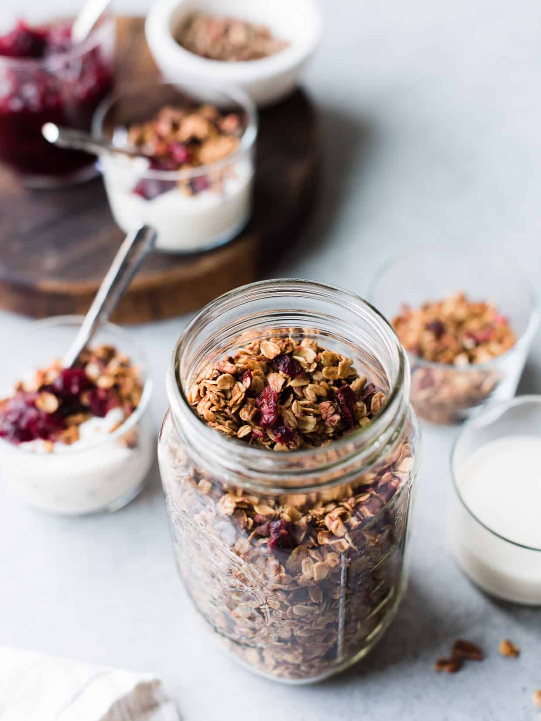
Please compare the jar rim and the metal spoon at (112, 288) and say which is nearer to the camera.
jar rim
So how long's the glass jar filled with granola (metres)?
0.154
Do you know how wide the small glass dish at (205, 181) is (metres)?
0.092
